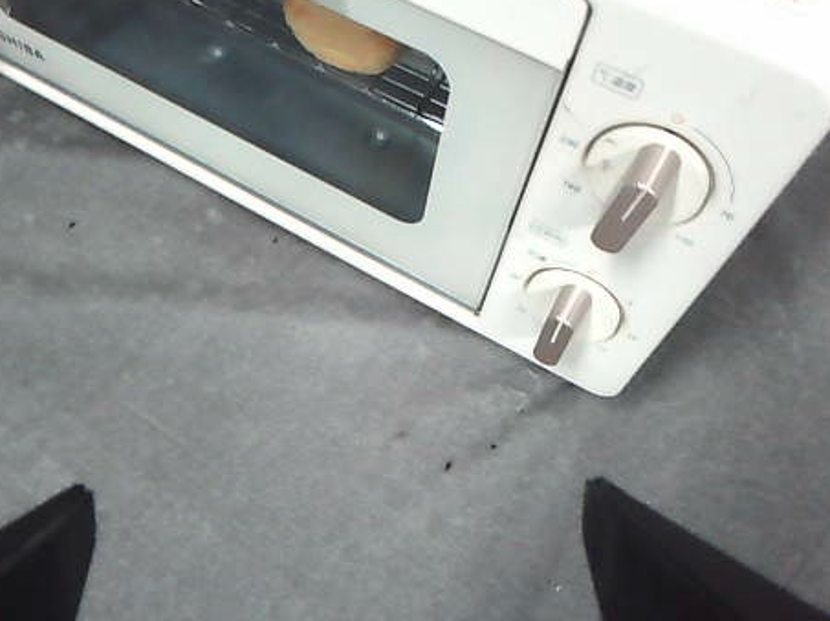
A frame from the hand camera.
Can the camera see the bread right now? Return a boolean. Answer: True
